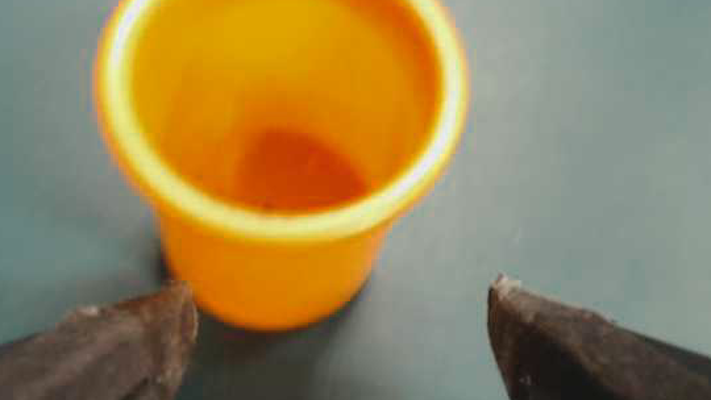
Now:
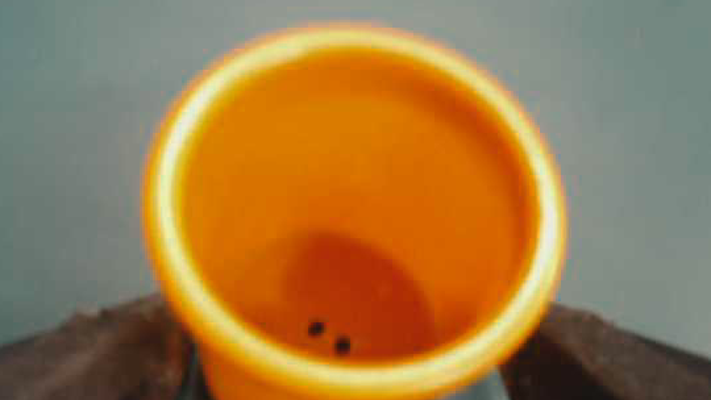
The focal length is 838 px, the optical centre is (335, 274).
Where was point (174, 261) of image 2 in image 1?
moved
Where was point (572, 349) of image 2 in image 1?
on the gripper
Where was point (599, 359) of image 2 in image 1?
on the gripper
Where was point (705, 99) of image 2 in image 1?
out of view
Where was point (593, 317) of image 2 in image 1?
on the gripper
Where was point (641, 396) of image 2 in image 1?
on the gripper
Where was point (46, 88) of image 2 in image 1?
out of view
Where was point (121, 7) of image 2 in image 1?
out of view
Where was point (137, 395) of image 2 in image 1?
on the gripper
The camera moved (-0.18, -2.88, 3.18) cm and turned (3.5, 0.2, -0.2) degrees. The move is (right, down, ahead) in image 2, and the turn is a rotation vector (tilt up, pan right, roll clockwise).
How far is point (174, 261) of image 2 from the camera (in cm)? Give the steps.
Match in image 1: it moved, so can't triangulate
Depth ~ 9.3 cm
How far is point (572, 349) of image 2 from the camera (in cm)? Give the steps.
Match in image 1: it moves with the camera, so can't triangulate
Depth ~ 12.0 cm
